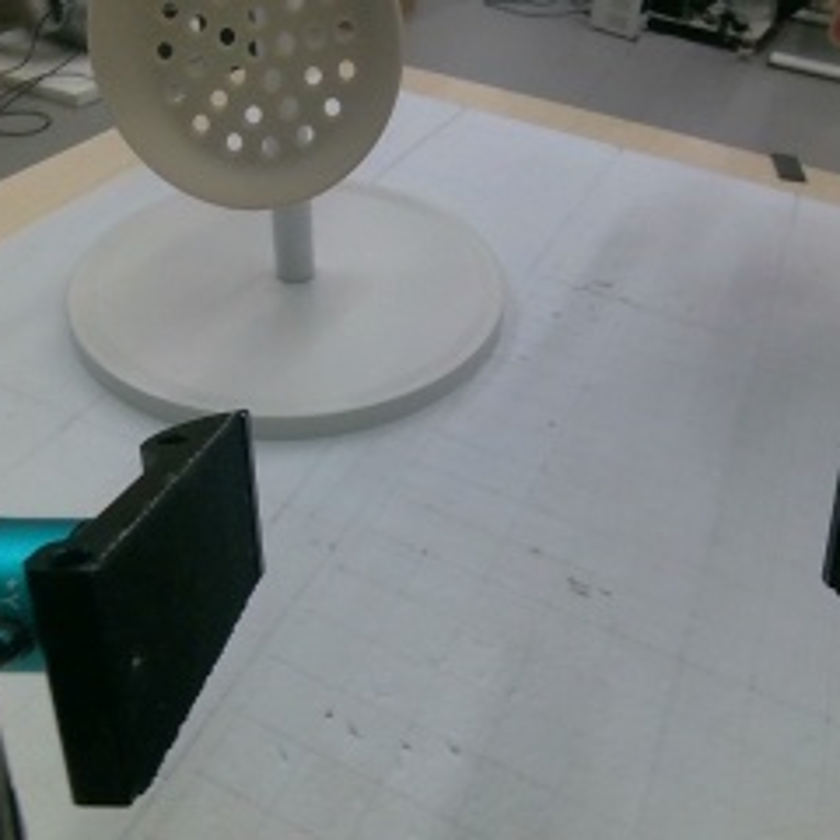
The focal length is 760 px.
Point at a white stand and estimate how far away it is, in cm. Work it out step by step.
Location: (330, 351)
Edge pixels: (75, 327), (505, 299)
Span in pixels = sqrt((505 - 75)**2 + (327 - 299)**2) = 431 px
Real span ~ 19.8 cm
Depth = focal length * real span / span in pixels = 760 * 19.8 / 431 = 34.9 cm
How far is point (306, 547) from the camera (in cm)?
27.4
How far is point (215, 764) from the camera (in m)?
0.217
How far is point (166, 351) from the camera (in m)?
0.327
